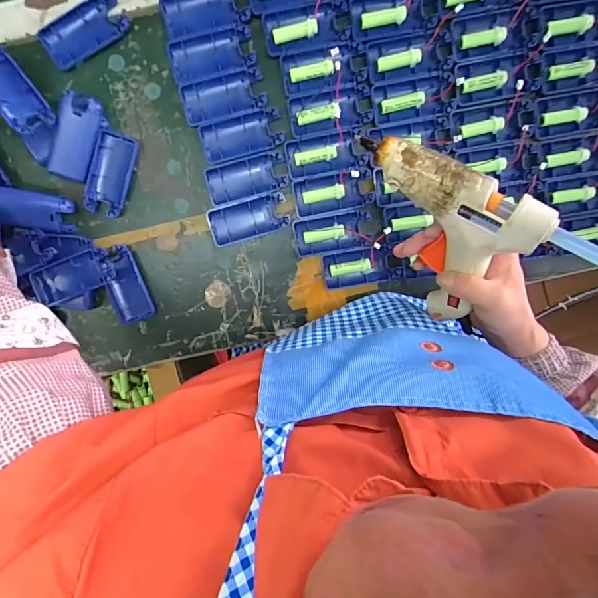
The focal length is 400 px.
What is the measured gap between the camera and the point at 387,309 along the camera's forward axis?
40.3cm

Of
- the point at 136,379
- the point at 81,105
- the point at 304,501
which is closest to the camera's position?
the point at 304,501

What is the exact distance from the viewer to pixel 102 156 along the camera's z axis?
467mm

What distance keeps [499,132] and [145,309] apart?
1.543 feet

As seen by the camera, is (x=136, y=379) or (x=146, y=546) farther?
(x=136, y=379)

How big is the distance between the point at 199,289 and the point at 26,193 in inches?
8.54

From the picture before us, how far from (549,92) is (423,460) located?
1.457 feet

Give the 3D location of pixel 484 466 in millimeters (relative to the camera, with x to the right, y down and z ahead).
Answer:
(108, 97, 233)

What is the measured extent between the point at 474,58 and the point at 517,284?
277mm

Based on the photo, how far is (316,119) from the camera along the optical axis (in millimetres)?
455

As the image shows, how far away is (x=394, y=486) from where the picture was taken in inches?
7.41

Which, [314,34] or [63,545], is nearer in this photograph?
[63,545]

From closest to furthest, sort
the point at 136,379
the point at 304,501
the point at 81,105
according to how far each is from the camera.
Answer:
the point at 304,501 < the point at 81,105 < the point at 136,379

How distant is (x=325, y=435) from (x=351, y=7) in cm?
44.7

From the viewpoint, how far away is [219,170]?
47.2 cm

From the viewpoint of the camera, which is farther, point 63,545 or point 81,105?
point 81,105

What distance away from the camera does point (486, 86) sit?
0.453 m

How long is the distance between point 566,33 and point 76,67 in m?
0.553

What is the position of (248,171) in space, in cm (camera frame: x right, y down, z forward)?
(-5.9, -15.0, 47.3)

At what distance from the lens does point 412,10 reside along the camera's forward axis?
444 millimetres

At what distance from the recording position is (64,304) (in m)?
0.480

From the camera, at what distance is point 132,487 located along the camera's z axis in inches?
8.50

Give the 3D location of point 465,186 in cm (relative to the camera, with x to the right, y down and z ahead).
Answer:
(12.6, -8.5, 30.5)
